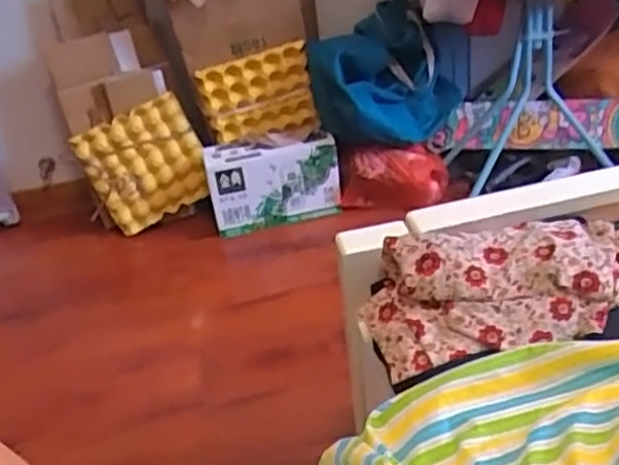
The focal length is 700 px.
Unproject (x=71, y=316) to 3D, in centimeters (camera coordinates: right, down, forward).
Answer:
(-57.2, 20.2, 169.4)

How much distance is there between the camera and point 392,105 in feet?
5.997

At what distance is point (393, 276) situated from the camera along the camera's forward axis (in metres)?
0.894

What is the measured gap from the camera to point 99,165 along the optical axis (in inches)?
71.23

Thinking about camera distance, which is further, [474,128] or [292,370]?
[474,128]

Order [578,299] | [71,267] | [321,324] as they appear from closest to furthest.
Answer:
[578,299], [321,324], [71,267]

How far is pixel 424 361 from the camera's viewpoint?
2.635 ft

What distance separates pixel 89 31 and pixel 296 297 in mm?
870

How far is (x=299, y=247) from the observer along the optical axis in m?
1.753

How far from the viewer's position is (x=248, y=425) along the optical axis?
53.60 inches

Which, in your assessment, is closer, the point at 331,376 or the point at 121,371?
the point at 331,376

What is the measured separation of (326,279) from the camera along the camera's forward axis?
5.192 ft

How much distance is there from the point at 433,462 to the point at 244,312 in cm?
96.9

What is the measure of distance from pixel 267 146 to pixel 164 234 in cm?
35.8

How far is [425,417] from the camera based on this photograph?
724mm

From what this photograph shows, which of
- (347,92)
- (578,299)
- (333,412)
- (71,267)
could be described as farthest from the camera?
(71,267)

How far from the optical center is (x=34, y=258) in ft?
6.163

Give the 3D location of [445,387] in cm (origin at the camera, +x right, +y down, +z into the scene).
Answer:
(14.2, 16.2, 73.2)

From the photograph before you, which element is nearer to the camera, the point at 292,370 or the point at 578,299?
the point at 578,299

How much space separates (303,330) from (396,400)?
714 mm

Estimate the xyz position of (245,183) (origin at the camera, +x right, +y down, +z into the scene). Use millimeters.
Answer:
(-162, -123, 1772)

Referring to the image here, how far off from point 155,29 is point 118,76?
150 mm

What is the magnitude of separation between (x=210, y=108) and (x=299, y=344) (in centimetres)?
69.3
